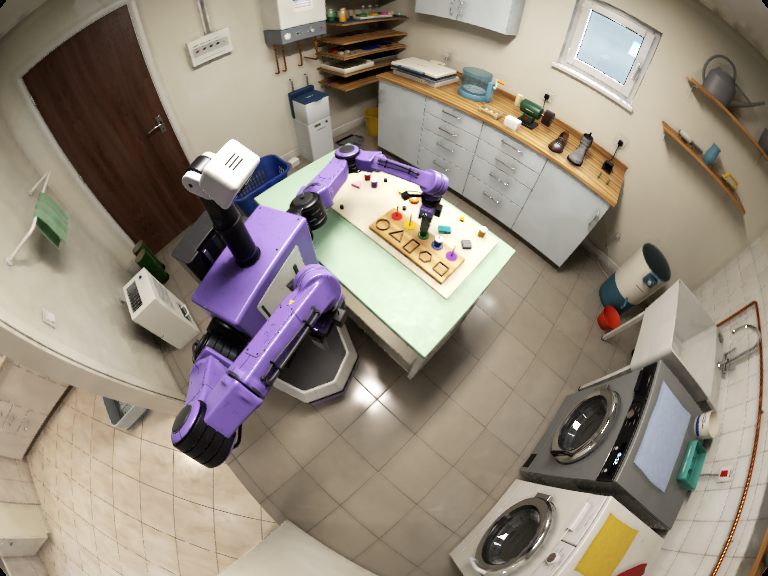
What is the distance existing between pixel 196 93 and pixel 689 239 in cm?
388.8

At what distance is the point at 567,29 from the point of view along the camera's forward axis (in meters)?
1.071

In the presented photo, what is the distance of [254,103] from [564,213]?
254.4cm

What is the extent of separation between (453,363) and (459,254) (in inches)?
33.83

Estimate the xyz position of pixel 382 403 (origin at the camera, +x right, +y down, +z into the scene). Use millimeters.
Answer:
(-9, 668, 1565)

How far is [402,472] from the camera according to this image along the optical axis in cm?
137.0

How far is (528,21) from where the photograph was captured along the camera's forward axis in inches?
47.82

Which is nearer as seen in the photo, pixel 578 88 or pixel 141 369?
pixel 141 369

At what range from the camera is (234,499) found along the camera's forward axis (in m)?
1.212

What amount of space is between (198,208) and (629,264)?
3.606m

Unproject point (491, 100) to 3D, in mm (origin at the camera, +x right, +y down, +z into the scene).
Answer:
(808, -1410, 1727)

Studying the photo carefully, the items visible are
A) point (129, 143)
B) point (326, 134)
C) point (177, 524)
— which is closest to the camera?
point (177, 524)

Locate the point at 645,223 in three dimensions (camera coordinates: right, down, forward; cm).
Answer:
(208.6, -51.4, 156.6)

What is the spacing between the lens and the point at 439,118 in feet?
6.133

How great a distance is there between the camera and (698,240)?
1.205 meters

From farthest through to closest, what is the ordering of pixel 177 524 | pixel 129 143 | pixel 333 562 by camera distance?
1. pixel 129 143
2. pixel 177 524
3. pixel 333 562

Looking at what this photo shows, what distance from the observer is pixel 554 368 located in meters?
1.666

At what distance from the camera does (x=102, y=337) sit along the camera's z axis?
971mm

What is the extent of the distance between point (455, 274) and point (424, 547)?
4.984 feet

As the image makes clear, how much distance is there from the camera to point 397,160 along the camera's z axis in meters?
2.620

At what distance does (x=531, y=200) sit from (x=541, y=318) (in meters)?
0.848

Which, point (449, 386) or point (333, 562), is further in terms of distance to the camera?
point (449, 386)

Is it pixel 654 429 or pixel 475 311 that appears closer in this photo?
pixel 654 429
